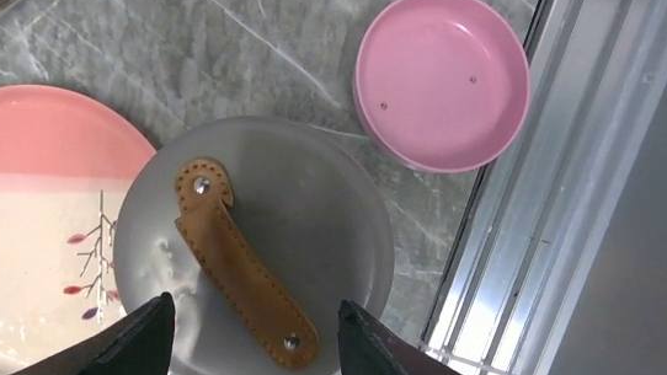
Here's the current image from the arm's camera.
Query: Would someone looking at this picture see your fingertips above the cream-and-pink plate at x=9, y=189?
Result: no
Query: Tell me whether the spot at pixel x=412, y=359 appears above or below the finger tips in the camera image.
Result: below
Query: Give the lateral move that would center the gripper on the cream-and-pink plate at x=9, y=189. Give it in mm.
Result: left 179 mm
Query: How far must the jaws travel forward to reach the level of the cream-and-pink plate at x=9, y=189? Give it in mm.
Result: approximately 159 mm
